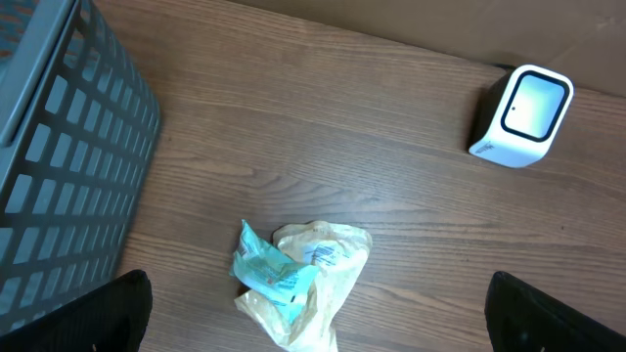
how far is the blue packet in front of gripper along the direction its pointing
0.21 m or so.
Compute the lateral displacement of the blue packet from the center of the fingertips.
Just about 0.04 m to the left.
